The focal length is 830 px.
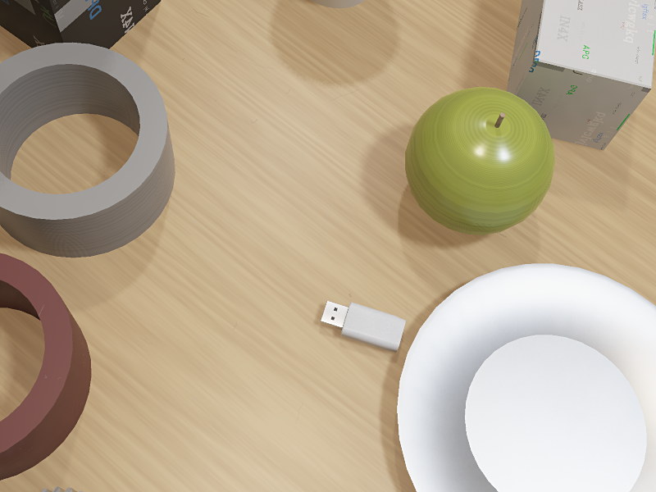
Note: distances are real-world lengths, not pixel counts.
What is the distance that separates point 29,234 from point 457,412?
0.235m

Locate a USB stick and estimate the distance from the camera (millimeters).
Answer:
(365, 325), 430 millimeters

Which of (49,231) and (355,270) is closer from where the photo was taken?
(49,231)

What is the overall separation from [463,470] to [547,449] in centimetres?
4.6

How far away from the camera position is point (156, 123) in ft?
1.389

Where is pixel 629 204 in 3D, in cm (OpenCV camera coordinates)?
(17.5, -2.4, 48.3)

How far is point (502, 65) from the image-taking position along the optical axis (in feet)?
1.690

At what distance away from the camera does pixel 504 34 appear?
524mm

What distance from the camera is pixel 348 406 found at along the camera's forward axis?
42.3 centimetres

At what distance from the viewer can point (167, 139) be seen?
0.427 metres

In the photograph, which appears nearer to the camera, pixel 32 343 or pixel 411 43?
pixel 32 343

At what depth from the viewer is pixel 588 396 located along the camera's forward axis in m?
0.431

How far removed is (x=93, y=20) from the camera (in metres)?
0.463

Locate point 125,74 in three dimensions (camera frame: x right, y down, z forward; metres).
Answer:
(-0.106, -0.090, 0.433)

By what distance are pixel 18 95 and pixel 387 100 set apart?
8.18 inches

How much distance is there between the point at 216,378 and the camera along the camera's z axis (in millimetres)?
423

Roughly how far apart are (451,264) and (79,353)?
0.202 meters

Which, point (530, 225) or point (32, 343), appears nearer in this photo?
point (32, 343)
